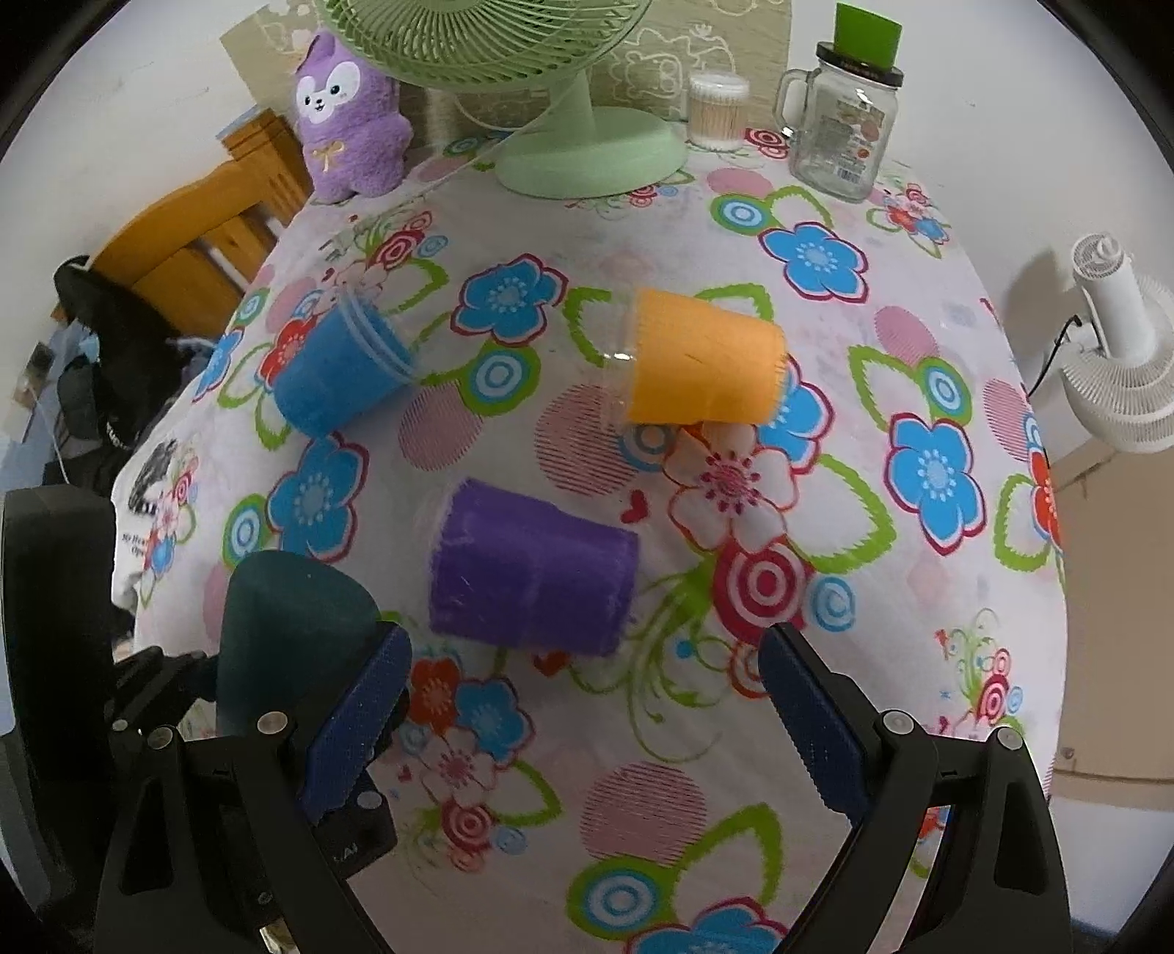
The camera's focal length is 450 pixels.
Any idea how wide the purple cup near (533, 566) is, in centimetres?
roughly 7.1 centimetres

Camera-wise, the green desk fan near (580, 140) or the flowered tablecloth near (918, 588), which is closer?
The closer one is the flowered tablecloth.

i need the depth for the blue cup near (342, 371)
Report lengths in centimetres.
21.0 centimetres from the camera.

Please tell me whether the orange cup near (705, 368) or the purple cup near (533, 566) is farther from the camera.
The orange cup lies farther out.

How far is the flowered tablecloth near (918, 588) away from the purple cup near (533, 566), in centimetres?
Roughly 19.5 centimetres in a straight line.

